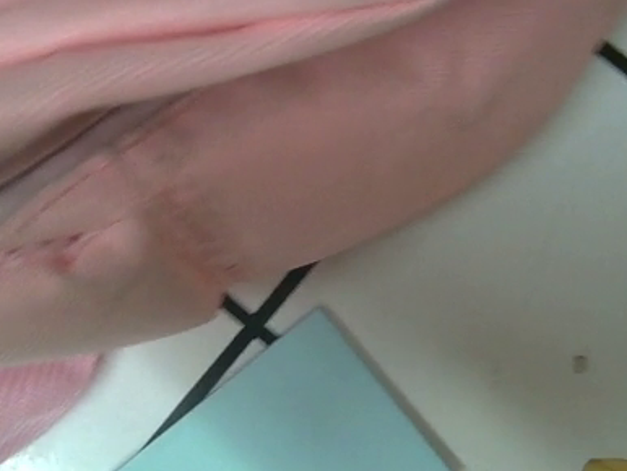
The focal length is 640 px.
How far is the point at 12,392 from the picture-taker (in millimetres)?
147

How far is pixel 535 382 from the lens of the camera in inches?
5.92

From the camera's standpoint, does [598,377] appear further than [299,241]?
Yes

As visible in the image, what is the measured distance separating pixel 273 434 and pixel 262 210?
6.8cm

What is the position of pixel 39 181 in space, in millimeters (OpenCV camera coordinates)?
(-39, -8, 89)

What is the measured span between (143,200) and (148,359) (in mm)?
71

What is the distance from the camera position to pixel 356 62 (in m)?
0.106

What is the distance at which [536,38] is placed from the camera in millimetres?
121

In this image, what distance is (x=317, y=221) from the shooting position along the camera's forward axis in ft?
0.384

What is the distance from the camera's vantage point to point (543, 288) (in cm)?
15.1

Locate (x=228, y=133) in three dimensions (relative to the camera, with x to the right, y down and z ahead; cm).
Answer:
(-1.3, -1.5, 9.8)

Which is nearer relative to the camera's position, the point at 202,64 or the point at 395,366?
the point at 202,64

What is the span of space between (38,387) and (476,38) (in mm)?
122

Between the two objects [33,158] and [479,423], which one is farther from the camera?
[479,423]

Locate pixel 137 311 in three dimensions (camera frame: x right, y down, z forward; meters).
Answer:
(-0.028, 0.012, 0.100)

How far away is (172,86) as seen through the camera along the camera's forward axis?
82 millimetres

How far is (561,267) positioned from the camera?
0.497 ft

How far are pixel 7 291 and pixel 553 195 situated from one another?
118mm

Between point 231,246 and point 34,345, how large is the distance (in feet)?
0.117

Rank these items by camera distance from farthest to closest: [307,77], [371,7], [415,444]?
1. [415,444]
2. [307,77]
3. [371,7]

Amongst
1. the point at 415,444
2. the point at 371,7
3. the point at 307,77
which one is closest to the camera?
the point at 371,7

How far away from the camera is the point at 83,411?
15.2 centimetres

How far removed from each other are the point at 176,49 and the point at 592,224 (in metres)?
0.110
